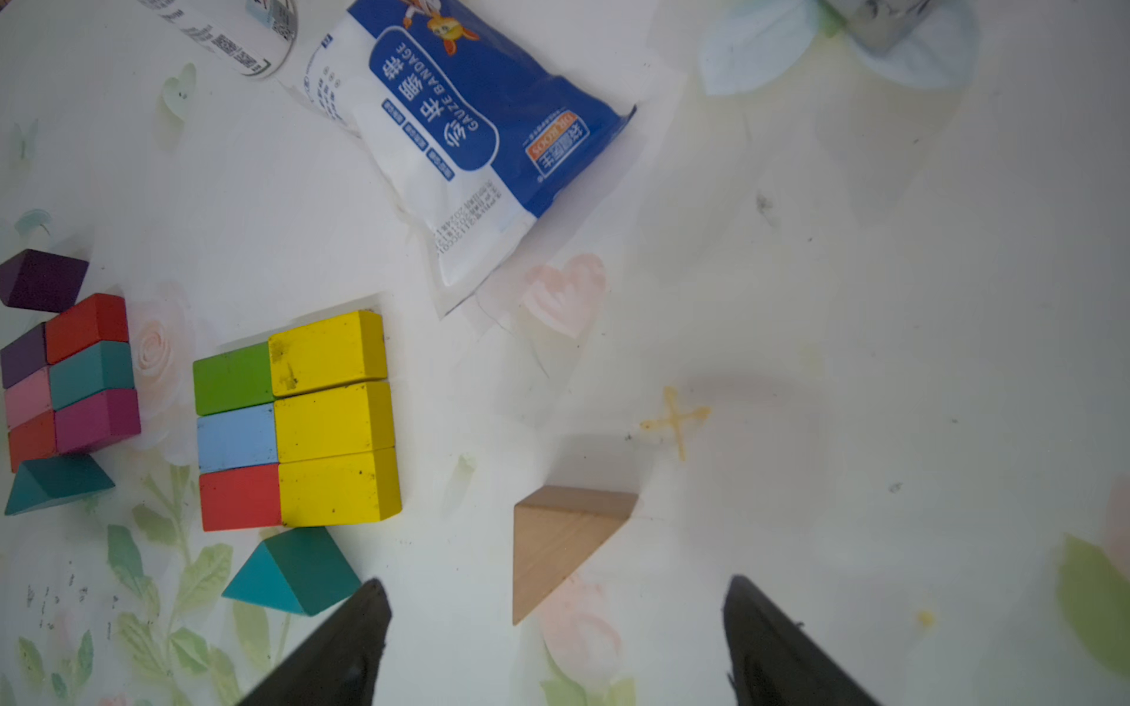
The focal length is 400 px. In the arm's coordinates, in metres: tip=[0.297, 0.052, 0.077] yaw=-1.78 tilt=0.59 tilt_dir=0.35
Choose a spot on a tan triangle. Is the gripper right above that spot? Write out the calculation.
Tan triangle: at (562, 539)
Going straight down, the gripper lands at: (597, 533)
Error right in the picture ≈ -0.013 m
Error up in the picture ≈ -0.003 m
Picture right, in the arm's axes = (cos(yaw), sin(yaw)) = (cos(-1.78), sin(-1.78)) = (-0.208, -0.978)
Picture up, in the arm's axes = (-sin(yaw), cos(yaw)) = (0.978, -0.208)
Move = error right × picture right + error up × picture up = -0.013 × (-0.208, -0.978) + (-0.003) × (0.978, -0.208) = (0.000, 0.013) m
Goal = tip + move = (0.297, 0.052) + (0.000, 0.013) = (0.297, 0.065) m
Length of the move = √(0.000² + 0.013²) = 0.013 m
Lined up (within 0.02 m)? 0.013 < 0.02, so yes
